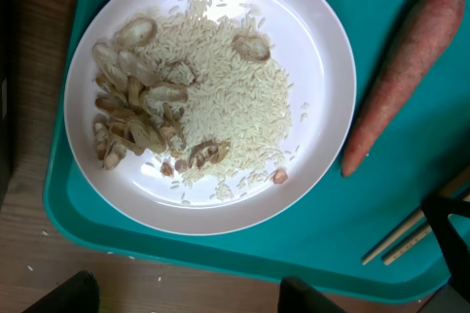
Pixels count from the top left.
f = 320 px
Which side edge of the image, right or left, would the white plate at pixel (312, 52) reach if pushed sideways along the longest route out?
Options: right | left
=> left
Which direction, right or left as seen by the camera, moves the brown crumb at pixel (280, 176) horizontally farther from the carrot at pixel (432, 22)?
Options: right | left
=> left
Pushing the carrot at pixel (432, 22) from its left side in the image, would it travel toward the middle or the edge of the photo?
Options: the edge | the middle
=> the edge
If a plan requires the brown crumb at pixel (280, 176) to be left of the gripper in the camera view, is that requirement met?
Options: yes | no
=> no
